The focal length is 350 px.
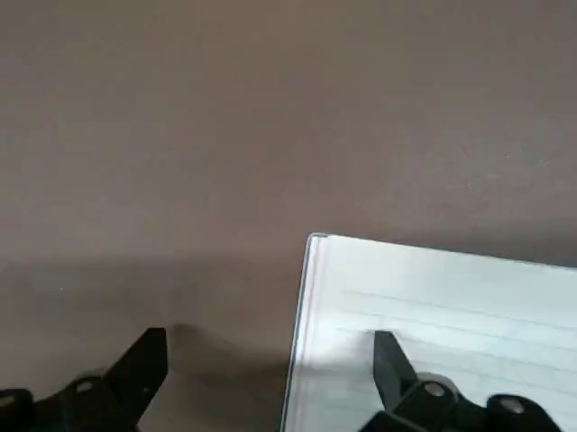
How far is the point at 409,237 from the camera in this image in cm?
15.1

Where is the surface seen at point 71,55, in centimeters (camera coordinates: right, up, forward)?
(-10.1, 7.7, 16.1)

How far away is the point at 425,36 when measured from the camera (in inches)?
6.06

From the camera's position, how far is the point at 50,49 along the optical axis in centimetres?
16.2

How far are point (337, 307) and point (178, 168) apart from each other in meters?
0.092

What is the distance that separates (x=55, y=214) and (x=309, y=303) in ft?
0.400

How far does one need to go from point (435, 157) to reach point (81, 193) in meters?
0.159

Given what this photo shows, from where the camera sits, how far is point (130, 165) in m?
0.158

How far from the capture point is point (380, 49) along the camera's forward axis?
0.155 metres

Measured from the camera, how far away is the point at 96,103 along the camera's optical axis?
6.28 inches

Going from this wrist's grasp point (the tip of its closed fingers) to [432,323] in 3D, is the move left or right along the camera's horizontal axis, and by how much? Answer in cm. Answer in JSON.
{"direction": "right", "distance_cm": 6.6}

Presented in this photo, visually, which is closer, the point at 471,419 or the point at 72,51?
the point at 471,419

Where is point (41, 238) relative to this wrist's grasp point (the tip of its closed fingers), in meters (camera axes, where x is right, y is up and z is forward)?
(-0.105, 0.042, 0.002)

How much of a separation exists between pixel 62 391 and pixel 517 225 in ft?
0.574

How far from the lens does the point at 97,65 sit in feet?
0.525

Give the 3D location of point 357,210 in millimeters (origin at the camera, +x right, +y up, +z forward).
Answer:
(29, 5, 152)

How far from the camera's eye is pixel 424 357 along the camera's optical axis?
14.3cm

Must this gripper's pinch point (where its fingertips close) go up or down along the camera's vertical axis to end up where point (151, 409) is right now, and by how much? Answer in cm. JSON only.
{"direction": "down", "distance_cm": 3.2}

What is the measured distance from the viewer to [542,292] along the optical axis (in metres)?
0.138

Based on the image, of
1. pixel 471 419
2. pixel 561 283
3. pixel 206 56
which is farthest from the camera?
pixel 206 56

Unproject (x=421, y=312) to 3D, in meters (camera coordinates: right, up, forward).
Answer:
(0.054, -0.038, 0.143)

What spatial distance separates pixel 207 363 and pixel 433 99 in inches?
6.00

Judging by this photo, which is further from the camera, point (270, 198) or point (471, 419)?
point (270, 198)

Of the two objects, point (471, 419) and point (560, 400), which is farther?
point (560, 400)

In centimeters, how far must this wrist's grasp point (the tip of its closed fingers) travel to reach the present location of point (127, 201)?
8.8

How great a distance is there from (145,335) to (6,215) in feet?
0.304

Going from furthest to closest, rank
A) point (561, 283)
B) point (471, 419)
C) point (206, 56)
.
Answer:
point (206, 56)
point (561, 283)
point (471, 419)
